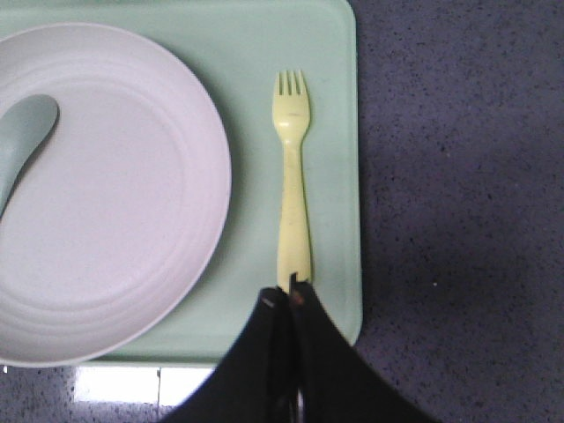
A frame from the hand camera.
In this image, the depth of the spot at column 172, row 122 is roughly 30.8 cm.
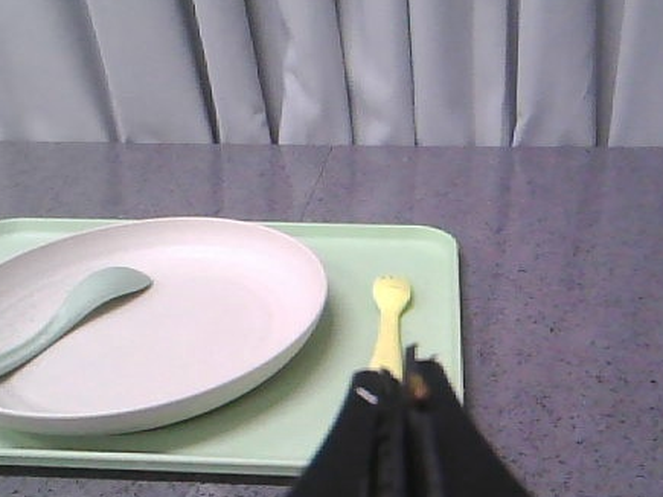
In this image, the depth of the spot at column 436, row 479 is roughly 8.1 cm.
